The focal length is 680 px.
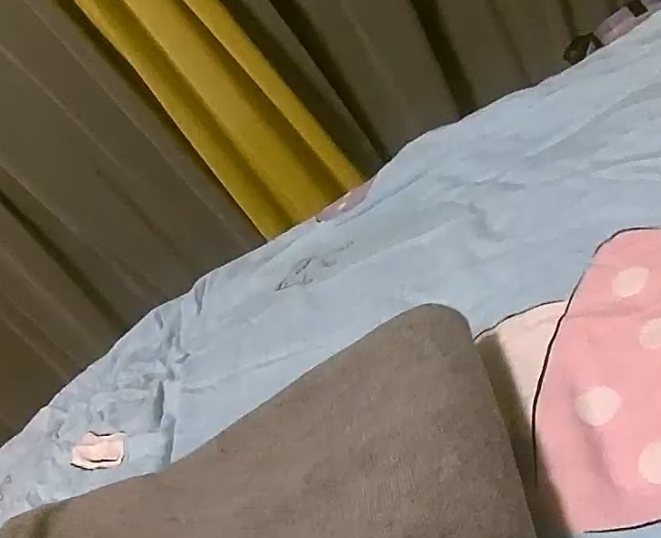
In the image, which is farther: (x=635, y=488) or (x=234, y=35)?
(x=234, y=35)

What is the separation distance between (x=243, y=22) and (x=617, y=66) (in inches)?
31.19

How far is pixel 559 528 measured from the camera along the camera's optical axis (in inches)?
7.16

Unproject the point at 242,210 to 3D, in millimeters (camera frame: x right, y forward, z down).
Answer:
(-161, 1221, -108)

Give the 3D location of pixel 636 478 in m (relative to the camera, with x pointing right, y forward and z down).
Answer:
(0.089, 0.175, 0.059)

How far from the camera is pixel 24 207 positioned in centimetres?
125.0

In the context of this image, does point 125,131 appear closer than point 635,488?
No

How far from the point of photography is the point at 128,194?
122.5 cm

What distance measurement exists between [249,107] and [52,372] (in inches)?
30.27

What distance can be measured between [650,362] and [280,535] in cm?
13.1

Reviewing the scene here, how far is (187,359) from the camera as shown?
18.72 inches

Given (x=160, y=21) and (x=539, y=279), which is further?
(x=160, y=21)

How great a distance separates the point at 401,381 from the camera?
8.18 inches

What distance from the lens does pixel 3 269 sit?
1.31m

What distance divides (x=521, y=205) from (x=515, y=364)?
4.50 inches

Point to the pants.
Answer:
(365,476)

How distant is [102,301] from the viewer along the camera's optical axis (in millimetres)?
1338

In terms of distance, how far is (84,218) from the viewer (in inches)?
49.30
